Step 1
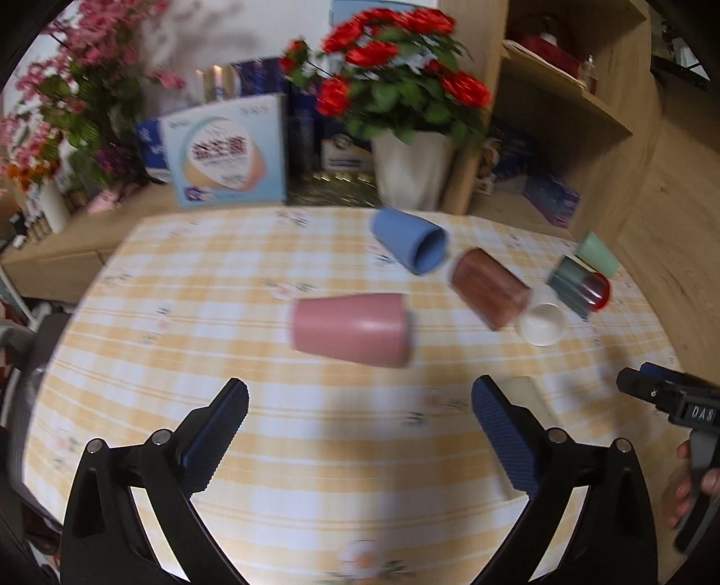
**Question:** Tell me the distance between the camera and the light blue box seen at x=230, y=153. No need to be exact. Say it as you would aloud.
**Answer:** Forty-eight centimetres

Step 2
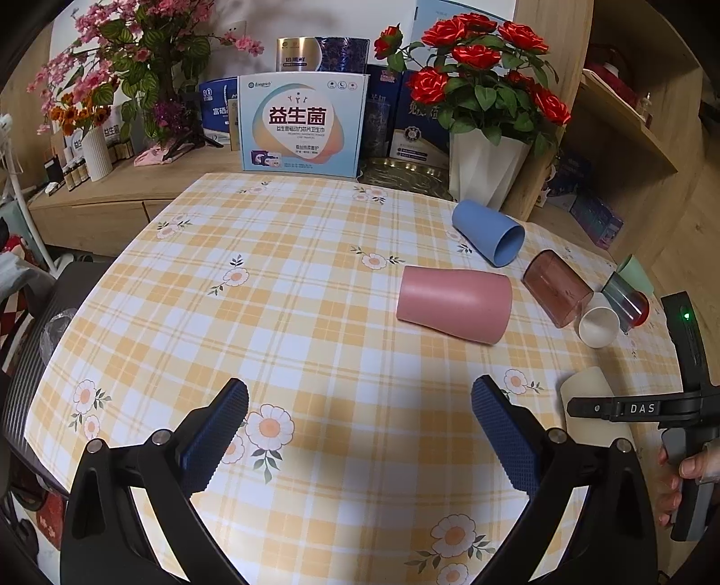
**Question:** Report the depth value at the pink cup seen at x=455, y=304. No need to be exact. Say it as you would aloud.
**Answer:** Twenty-four centimetres

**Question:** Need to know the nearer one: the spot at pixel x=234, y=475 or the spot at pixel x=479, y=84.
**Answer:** The spot at pixel x=234, y=475

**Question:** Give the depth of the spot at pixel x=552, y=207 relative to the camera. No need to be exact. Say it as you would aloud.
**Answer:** Sixty-eight centimetres

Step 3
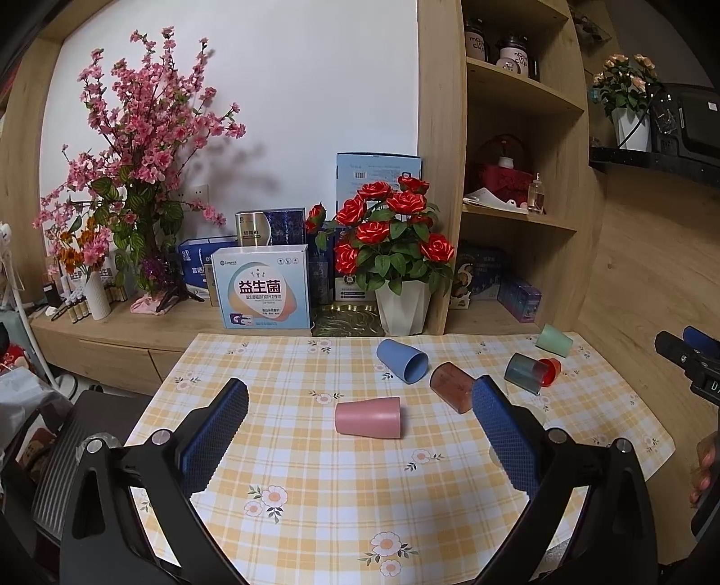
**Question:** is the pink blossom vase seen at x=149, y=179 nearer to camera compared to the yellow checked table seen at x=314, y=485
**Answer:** No

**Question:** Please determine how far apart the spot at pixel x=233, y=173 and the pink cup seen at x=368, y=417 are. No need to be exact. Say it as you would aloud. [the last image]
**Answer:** Ninety-two centimetres

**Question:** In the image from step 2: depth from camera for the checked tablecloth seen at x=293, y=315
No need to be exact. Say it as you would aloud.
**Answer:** Twenty-seven centimetres

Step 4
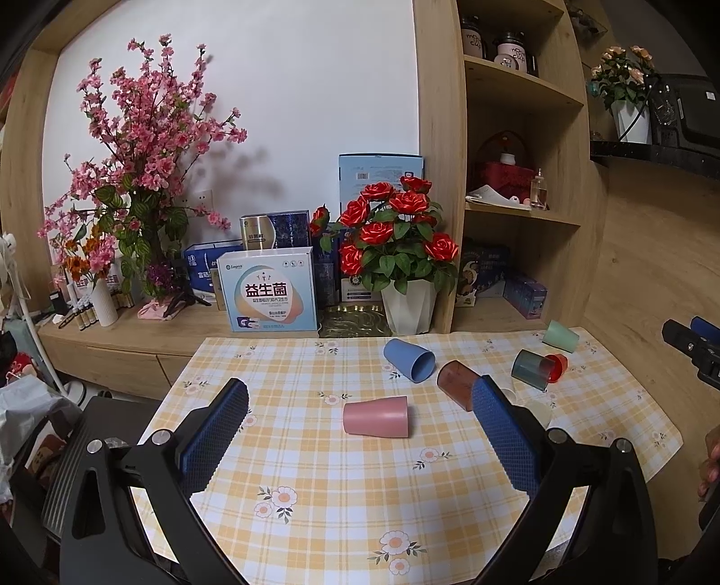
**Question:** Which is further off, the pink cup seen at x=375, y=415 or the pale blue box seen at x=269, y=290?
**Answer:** The pale blue box

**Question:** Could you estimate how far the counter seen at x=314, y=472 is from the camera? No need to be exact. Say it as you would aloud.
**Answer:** Thirty-seven centimetres

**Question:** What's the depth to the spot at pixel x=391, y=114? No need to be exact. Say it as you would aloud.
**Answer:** Eighty centimetres

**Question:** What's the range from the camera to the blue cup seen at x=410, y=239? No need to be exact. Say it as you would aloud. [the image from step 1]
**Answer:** Thirty-five centimetres

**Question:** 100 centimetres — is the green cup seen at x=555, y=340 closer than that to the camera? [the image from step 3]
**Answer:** Yes

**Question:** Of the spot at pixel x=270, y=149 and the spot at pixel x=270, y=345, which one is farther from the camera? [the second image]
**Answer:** The spot at pixel x=270, y=149

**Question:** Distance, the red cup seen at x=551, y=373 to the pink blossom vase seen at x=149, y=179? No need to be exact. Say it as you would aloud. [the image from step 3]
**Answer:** One hundred twenty-one centimetres

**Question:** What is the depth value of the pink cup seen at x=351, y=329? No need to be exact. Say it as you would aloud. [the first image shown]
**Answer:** Twenty-four centimetres

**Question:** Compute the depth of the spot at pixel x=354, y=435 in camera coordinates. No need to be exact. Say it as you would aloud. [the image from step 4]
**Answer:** Forty-four centimetres

